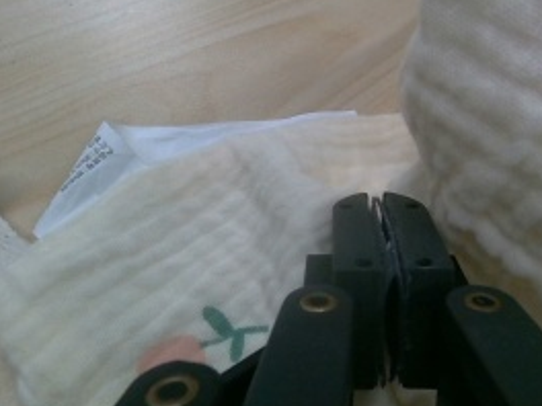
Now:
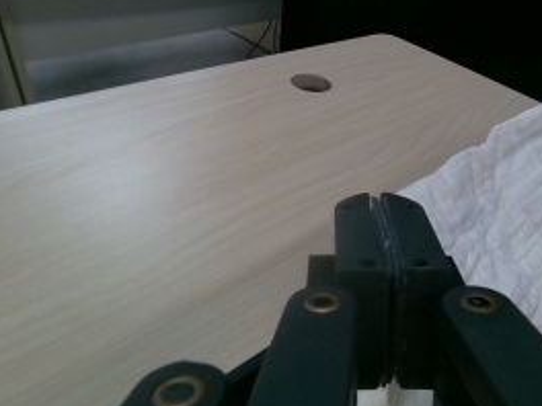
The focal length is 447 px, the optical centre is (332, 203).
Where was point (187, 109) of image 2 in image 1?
out of view
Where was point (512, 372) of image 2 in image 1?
on the gripper
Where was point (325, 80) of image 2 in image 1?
out of view
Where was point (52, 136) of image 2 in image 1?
out of view
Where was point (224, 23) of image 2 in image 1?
out of view
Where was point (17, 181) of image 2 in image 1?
out of view
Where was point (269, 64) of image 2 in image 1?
out of view
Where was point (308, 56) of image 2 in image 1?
out of view
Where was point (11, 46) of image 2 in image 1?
out of view
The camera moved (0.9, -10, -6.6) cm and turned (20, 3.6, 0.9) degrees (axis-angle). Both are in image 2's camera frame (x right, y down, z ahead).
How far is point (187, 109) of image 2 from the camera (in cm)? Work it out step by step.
Match in image 1: out of view, so can't triangulate
Estimated depth: about 43.6 cm
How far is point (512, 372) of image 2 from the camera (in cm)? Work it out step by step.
Match in image 1: it moves with the camera, so can't triangulate
Estimated depth: about 5.4 cm
